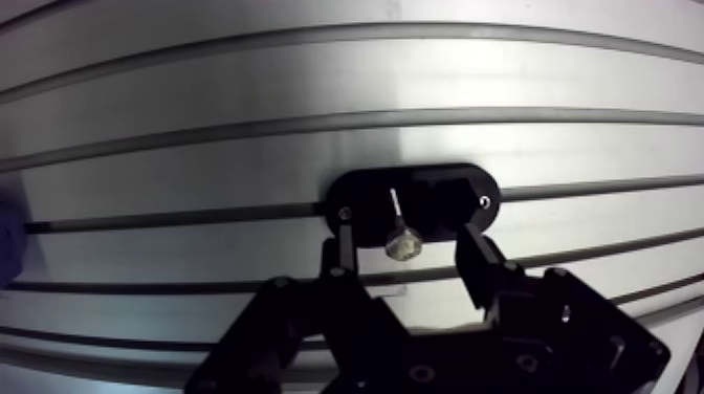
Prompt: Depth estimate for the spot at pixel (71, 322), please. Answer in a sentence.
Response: It's 26.3 cm away.

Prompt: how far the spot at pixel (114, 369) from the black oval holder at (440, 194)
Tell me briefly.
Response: Approximately 28.5 cm.

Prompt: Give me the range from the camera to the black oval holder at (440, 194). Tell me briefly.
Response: Approximately 22.4 cm.

